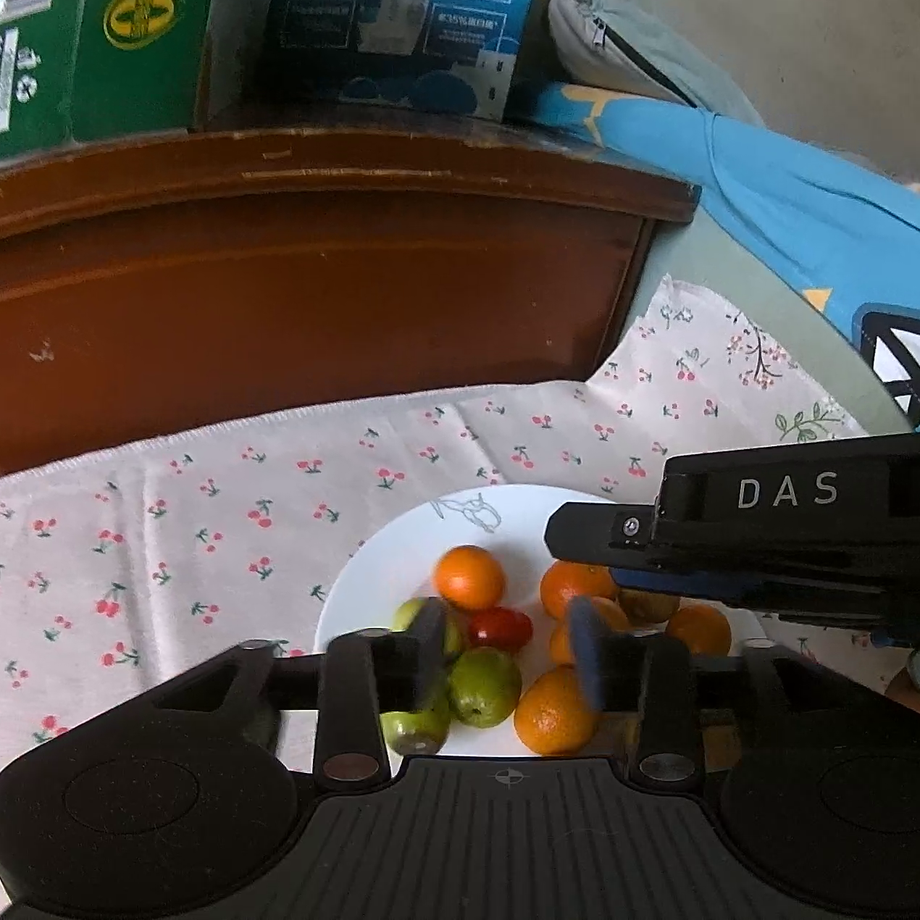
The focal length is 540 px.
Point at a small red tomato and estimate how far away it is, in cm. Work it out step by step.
Pixel: (500, 627)
Edges: (470, 623), (532, 634)
Apparent size = sqrt((532 - 470)^2 + (634 - 623)^2) = 63 px
Actual size ≈ 2.5 cm
Distance = focal length * actual size / apparent size = 540 * 2.5 / 63 = 21.4 cm
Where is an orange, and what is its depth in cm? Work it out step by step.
Pixel: (467, 574)
Edges: (438, 561), (502, 593)
Apparent size = sqrt((502 - 438)^2 + (593 - 561)^2) = 72 px
Actual size ≈ 2.9 cm
Distance = focal length * actual size / apparent size = 540 * 2.9 / 72 = 21.8 cm
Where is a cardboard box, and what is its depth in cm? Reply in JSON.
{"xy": [431, 45], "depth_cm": 34.9}
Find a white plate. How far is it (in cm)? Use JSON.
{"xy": [503, 519], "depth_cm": 26.6}
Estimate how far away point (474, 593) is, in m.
0.211
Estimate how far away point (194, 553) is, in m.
0.217
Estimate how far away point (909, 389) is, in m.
0.226
